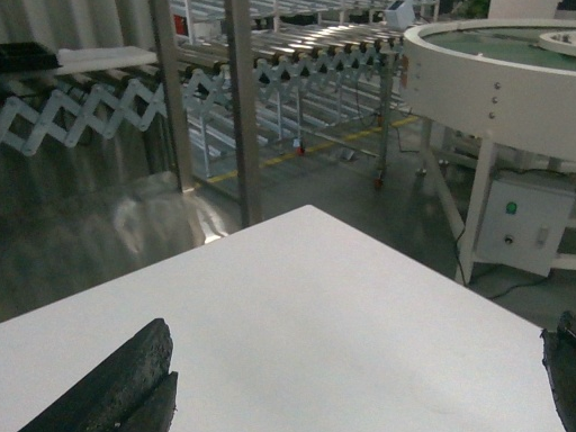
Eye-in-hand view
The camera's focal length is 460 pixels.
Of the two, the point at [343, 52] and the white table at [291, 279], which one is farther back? the point at [343, 52]
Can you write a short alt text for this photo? A bare white surface between dark gripper fingers, with roller conveyors and a round machine in an industrial space behind it.
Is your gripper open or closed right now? It's open.
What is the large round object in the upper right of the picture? It is a round, white-rimmed machine with a green top, which looks like a rotary table.
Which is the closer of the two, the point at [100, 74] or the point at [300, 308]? the point at [300, 308]
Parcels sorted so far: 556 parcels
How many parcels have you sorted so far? 556 parcels
